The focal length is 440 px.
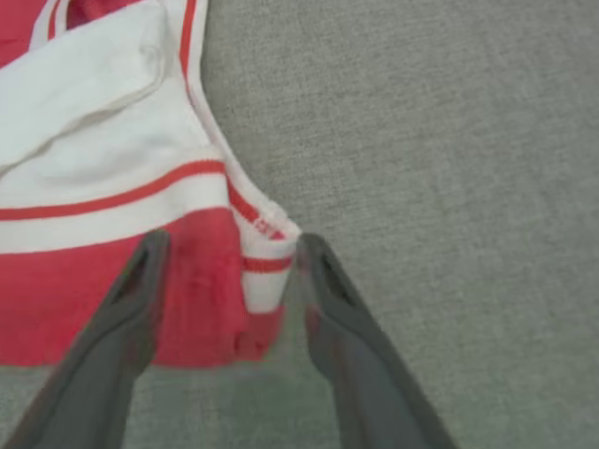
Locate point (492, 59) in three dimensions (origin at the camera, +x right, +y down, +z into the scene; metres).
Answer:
(0.062, -0.054, 0.150)

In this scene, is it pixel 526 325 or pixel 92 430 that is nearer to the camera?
pixel 92 430

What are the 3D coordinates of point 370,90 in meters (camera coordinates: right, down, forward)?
(0.023, -0.044, 0.146)

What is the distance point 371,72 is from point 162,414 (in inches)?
4.94

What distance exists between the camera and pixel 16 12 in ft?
0.498

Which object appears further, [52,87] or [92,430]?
[52,87]

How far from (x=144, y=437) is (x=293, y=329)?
0.053 meters

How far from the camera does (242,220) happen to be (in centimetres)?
12.0

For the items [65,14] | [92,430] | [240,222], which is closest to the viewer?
[92,430]

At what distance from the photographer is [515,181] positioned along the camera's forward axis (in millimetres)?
138

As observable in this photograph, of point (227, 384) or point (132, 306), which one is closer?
point (132, 306)

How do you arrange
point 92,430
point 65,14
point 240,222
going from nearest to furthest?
point 92,430 → point 240,222 → point 65,14

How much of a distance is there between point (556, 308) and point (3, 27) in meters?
0.209

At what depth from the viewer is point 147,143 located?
0.396 ft

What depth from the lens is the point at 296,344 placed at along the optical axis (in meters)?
0.125

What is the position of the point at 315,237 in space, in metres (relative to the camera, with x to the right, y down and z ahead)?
(0.004, 0.003, 0.108)

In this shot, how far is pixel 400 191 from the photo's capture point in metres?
0.137

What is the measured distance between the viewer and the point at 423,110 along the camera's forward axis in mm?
144

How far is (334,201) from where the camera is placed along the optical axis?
0.136m

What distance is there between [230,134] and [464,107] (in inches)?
2.95

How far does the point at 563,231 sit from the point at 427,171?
41 millimetres

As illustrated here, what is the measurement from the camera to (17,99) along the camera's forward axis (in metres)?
0.126

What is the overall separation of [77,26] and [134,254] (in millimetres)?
101
